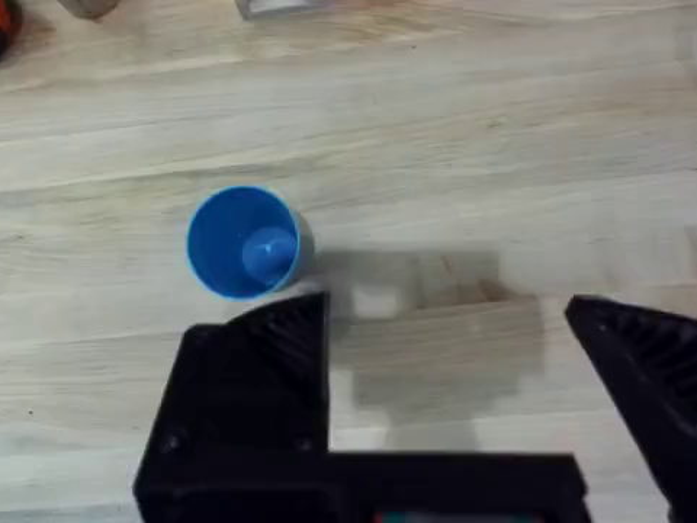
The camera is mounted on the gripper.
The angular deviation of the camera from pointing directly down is 6°.
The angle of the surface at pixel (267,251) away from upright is 87°.
